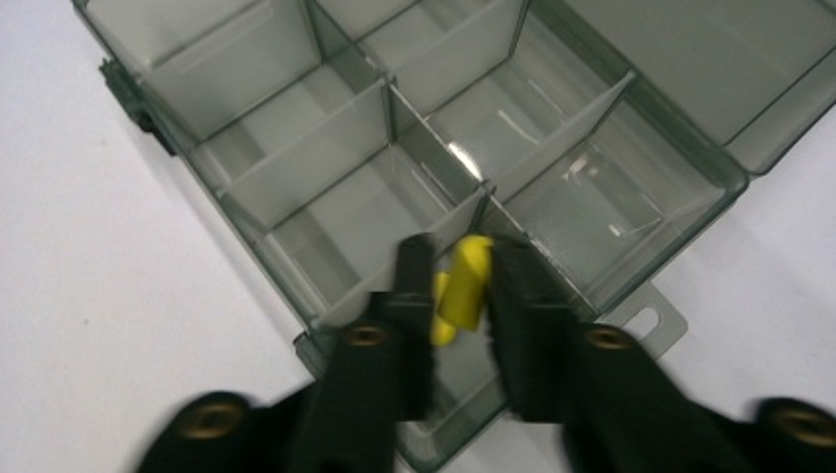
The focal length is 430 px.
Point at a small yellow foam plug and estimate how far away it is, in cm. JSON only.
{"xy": [460, 310], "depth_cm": 8.7}
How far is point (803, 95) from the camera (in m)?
0.175
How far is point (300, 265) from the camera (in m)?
0.162
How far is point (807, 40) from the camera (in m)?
0.183
